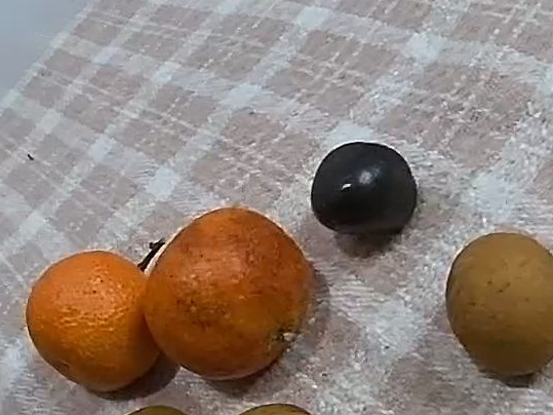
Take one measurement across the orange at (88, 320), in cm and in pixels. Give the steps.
Actual size ≈ 3.5 cm
Edge pixels: (77, 254), (101, 390)
Size in the image = √((101 - 77)² + (390 - 254)²) = 138 px
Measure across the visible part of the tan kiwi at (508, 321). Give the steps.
Actual size ≈ 2.7 cm
Edge pixels: (508, 232), (508, 376)
Size in the image = 376 - 232 = 144 px
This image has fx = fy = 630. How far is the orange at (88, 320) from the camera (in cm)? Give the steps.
Depth = focal length · actual size / size in the image = 630 · 3.5 / 138 = 16.0 cm
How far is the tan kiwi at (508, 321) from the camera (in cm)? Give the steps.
Depth = focal length · actual size / size in the image = 630 · 2.7 / 144 = 11.8 cm
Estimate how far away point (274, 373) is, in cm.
15.0
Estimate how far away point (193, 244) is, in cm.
13.5
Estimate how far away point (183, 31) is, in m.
0.241
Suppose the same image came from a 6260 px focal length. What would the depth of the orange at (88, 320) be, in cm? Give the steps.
Depth = focal length · actual size / size in the image = 6260 · 3.5 / 138 = 158.8 cm
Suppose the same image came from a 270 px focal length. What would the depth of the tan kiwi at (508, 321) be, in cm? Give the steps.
Depth = focal length · actual size / size in the image = 270 · 2.7 / 144 = 5.1 cm
